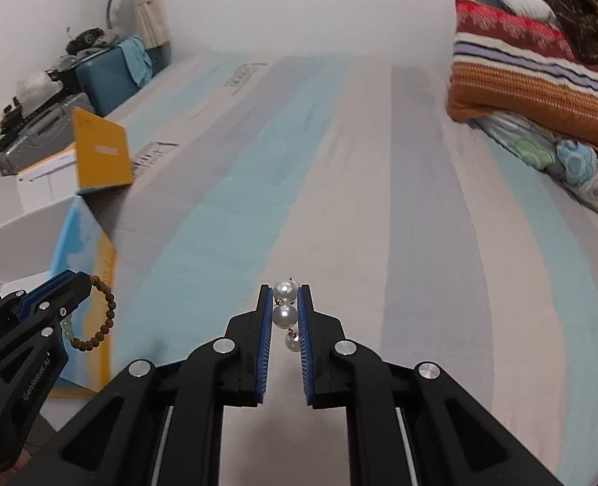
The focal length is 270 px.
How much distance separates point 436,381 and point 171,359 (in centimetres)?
28.3

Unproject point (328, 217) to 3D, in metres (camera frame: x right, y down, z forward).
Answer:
(0.042, -0.036, 0.394)

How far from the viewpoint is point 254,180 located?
0.46 metres

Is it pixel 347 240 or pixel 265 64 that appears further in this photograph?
pixel 265 64

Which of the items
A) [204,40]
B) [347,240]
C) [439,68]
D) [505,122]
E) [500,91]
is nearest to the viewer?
[347,240]

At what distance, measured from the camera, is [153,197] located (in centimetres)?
43.7

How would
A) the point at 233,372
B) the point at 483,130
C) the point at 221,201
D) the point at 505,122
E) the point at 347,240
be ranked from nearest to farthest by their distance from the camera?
1. the point at 233,372
2. the point at 347,240
3. the point at 221,201
4. the point at 505,122
5. the point at 483,130

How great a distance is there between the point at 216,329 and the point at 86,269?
0.18m

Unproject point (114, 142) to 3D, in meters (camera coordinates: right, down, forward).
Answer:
(-0.330, -0.176, 0.382)

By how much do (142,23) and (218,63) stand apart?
1.510 feet

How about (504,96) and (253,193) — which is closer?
(253,193)

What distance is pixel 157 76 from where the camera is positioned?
3.000ft

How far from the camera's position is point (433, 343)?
263 mm

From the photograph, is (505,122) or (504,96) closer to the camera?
(504,96)

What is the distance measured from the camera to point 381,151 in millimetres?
526

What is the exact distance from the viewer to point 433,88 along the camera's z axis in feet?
2.45

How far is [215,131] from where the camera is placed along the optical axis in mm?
597

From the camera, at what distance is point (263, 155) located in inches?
20.32

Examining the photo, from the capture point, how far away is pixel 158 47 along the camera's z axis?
941 mm

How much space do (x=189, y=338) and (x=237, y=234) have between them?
0.16 meters

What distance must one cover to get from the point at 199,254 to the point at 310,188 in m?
0.21

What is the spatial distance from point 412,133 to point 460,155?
0.423 ft

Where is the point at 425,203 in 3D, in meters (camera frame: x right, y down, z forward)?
(0.211, -0.064, 0.415)
